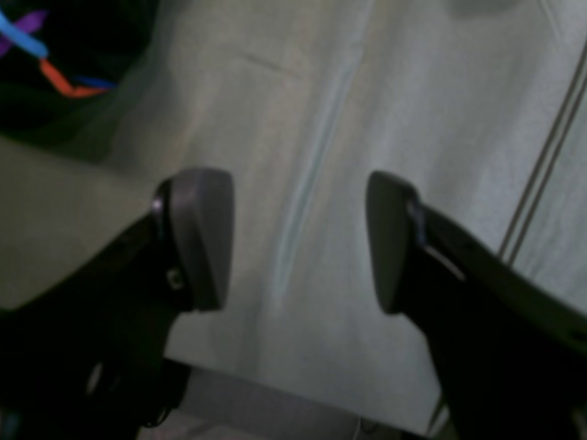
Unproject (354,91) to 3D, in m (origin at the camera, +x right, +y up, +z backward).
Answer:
(0.036, 0.076, -0.197)

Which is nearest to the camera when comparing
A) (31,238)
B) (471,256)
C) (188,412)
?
(471,256)

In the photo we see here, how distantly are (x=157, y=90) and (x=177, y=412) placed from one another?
938 millimetres

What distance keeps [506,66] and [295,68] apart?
12.9 cm

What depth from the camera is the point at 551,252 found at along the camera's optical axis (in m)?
0.20

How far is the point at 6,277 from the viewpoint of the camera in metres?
0.19

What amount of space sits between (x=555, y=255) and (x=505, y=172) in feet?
0.20

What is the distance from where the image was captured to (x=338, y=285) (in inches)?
7.71

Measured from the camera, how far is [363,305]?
197 millimetres

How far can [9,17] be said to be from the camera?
0.14m

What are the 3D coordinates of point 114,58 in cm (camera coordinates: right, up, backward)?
(-9.0, 8.1, -16.8)

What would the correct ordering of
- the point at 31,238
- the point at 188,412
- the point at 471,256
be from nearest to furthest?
the point at 471,256 → the point at 31,238 → the point at 188,412

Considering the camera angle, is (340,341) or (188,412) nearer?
(340,341)

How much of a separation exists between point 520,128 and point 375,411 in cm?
19.2

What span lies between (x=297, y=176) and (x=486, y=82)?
0.13 m

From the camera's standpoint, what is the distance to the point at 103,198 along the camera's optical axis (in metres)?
0.19

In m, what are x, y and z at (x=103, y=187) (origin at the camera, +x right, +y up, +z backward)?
(-0.107, 0.018, -0.189)

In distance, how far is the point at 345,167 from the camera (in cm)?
19.7

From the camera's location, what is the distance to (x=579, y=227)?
0.661 feet

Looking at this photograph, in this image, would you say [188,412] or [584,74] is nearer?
[584,74]

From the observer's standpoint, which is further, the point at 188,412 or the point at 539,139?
the point at 188,412

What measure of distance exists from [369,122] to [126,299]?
0.549 ft

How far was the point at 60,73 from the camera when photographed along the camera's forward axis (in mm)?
154
